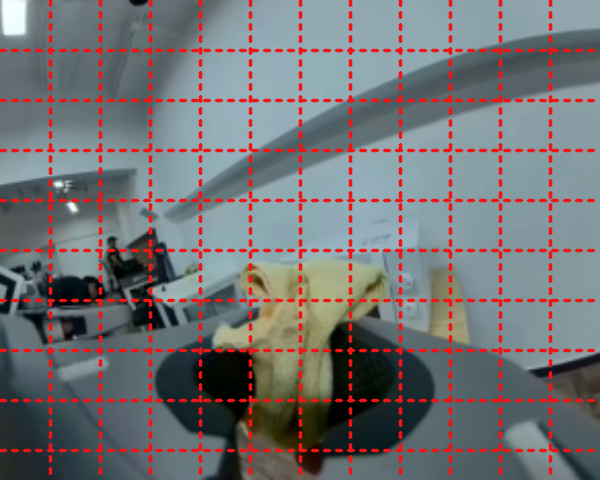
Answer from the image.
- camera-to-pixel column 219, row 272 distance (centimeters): 167.6
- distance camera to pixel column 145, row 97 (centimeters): 182.6
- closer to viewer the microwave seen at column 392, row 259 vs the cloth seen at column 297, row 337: cloth
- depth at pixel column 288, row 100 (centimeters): 75.1
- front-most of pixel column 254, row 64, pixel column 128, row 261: pixel column 254, row 64
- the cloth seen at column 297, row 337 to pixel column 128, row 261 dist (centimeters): 470.4
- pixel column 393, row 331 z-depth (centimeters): 6.7
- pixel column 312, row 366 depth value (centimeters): 7.1
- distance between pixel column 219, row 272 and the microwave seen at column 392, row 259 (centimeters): 156.8
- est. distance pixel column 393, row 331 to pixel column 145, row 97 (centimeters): 340.6
